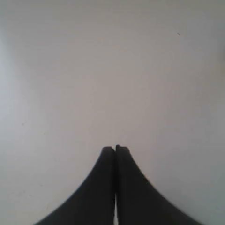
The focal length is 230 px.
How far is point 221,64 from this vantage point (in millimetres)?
333

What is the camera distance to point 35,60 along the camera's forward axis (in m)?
0.37

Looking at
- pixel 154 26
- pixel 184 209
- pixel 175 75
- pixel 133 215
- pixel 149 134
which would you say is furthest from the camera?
pixel 154 26

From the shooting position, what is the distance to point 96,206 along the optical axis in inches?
2.71

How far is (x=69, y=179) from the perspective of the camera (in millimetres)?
229

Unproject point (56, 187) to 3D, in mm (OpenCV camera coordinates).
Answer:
(-54, 71, 225)

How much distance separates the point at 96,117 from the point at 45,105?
0.07 metres

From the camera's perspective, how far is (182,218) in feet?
0.21

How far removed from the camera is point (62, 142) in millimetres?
259

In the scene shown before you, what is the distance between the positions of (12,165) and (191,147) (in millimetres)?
187

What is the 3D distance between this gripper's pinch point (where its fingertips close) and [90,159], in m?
0.13

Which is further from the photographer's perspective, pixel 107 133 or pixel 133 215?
pixel 107 133

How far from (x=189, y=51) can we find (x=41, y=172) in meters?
0.27

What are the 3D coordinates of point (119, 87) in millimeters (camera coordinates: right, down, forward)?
(9, -34, 314)

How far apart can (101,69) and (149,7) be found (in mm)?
201

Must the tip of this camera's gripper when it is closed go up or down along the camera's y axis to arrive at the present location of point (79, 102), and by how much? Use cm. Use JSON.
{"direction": "up", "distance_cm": 4.0}

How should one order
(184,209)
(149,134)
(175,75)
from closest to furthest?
1. (184,209)
2. (149,134)
3. (175,75)

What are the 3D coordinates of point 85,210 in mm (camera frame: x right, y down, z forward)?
(-8, 27, 67)

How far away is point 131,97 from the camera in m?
0.30

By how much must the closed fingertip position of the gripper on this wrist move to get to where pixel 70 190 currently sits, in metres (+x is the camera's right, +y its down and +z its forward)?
(-0.041, 0.047, 0.101)

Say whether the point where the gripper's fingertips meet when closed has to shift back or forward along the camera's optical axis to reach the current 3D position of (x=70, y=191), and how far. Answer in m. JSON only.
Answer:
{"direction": "forward", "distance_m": 0.101}

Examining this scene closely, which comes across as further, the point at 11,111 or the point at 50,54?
the point at 50,54

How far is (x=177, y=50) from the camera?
1.181 ft

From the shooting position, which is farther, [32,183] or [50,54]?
[50,54]

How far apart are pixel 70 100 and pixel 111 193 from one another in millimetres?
234

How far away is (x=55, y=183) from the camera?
0.746ft

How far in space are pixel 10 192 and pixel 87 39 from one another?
0.891 ft
